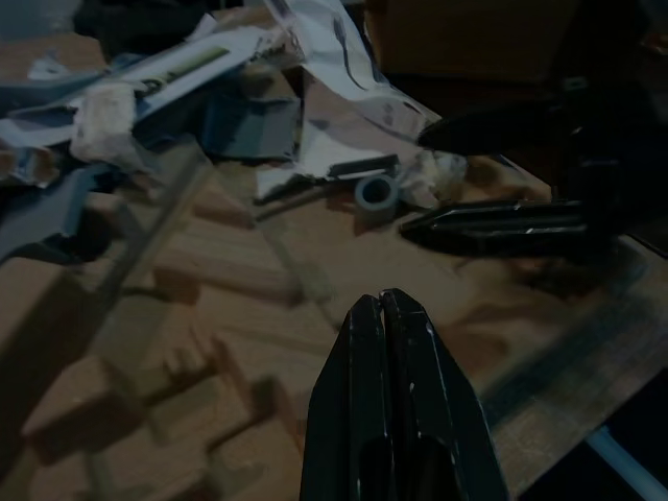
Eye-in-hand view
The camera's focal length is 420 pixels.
### The small grey tube located at [377, 192] — how wide is it in reality? No need to be exact.
3 centimetres

